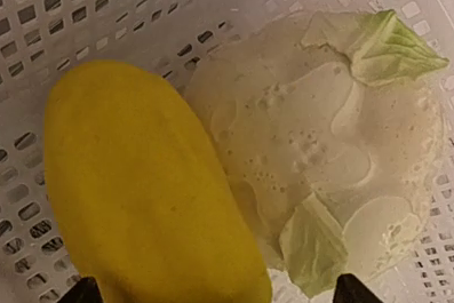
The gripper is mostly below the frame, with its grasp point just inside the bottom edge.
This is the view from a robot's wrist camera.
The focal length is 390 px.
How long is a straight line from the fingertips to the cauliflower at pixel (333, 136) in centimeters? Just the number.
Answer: 7.0
